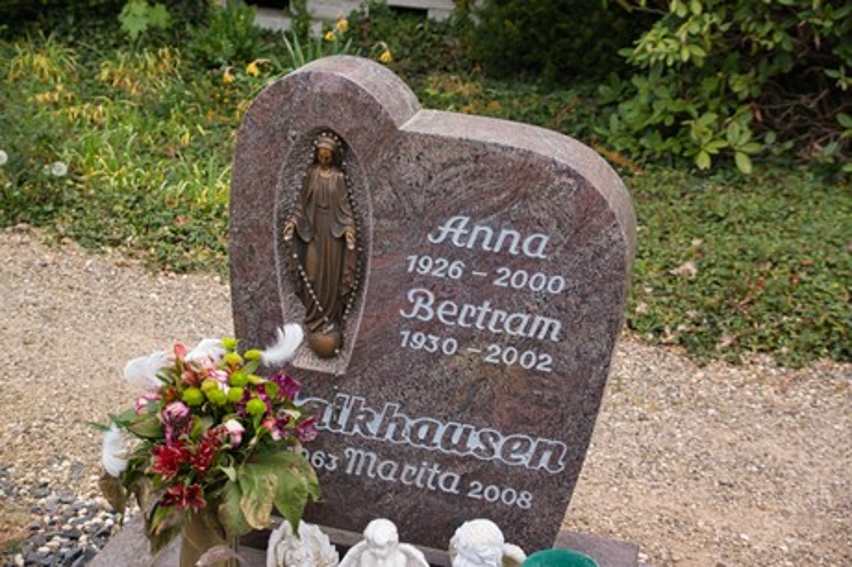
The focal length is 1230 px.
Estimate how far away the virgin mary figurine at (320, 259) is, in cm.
206.0
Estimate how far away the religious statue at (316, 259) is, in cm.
206.0
